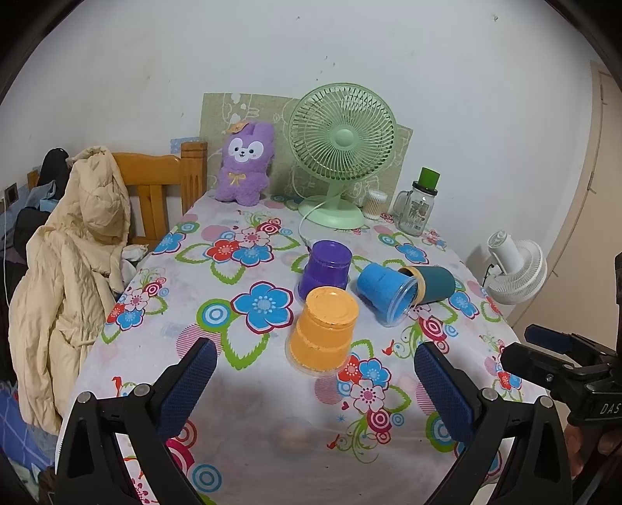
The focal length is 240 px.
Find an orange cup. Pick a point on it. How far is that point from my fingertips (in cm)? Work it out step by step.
Where the fingertips would meet: pixel (313, 333), depth ≈ 13.1 cm
Orange cup: pixel (320, 339), depth ≈ 22.2 cm
Forward = object depth − fingertip depth = 22.2 − 13.1 = 9.1 cm
Right of the fingertips ≈ 0.7 cm
Down from the fingertips ≈ 3.0 cm
Distance = √(forward² + right² + down²) = √(9.1² + 0.7² + 3.0²) = 9.6 cm
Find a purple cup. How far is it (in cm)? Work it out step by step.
Pixel: (327, 267)
Edges: (306, 265), (347, 281)
Size in pixels = √((347 − 306)² + (281 − 265)²) = 44 px
Actual size ≈ 5.8 cm
Distance = focal length × actual size / size in pixels = 240 × 5.8 / 44 = 31.6 cm
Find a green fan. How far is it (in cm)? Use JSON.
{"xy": [342, 127], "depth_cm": 38.4}
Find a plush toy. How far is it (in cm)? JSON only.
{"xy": [249, 149], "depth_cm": 51.5}
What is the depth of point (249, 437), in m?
0.18
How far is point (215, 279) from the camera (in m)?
0.34
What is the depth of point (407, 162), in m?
0.63
